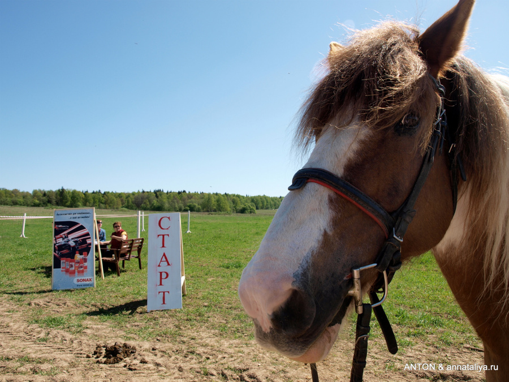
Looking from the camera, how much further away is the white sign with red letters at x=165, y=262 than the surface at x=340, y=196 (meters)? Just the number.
3.223
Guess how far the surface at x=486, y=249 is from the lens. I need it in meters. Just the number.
1.096
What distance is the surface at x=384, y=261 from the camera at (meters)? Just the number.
0.894
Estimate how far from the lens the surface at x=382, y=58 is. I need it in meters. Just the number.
1.005
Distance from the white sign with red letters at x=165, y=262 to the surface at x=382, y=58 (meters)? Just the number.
3.666
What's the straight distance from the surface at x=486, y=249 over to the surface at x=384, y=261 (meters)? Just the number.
0.459
